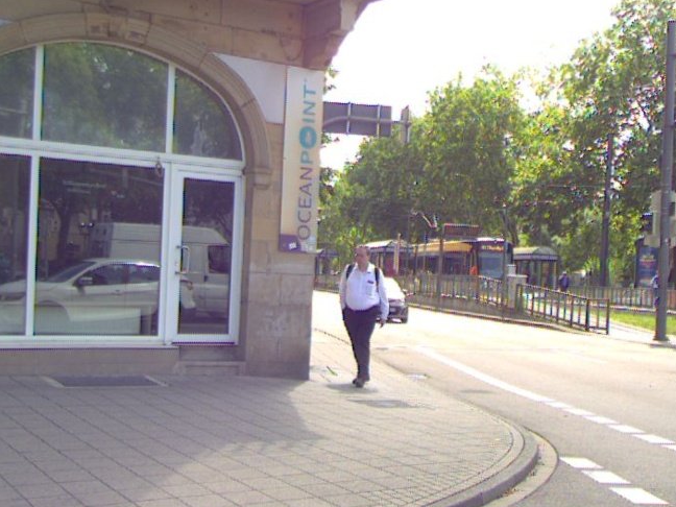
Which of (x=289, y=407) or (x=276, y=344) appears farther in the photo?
(x=276, y=344)

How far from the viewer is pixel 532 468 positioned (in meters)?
8.18

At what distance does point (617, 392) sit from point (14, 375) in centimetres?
808

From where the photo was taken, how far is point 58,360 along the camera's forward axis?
11.3 m

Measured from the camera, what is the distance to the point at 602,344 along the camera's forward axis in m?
22.3

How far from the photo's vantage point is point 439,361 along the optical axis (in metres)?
18.1

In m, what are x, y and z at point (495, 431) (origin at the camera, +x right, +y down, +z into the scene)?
(1.43, 1.57, 9.42)

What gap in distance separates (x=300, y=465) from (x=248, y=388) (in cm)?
356

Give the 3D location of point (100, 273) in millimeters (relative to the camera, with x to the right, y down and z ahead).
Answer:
(-3699, 315, 15760)

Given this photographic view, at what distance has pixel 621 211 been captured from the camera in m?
73.9

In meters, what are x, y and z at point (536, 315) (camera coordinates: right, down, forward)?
(6.21, 1.90, 32.52)

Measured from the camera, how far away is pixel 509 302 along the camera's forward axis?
3678cm

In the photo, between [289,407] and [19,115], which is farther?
[19,115]

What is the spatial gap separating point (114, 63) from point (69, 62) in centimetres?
55

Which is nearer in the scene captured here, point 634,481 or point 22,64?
point 634,481

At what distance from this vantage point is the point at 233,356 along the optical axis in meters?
12.5

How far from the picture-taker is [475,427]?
9590mm

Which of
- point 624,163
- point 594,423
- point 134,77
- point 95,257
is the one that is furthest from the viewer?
point 624,163

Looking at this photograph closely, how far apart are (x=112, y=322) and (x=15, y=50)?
317 cm

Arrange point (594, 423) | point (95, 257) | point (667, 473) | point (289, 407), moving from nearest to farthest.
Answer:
point (667, 473)
point (289, 407)
point (594, 423)
point (95, 257)

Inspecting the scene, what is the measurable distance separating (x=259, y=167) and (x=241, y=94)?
2.84 ft

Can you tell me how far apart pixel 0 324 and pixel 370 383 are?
14.7ft

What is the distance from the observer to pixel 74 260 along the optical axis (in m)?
15.4
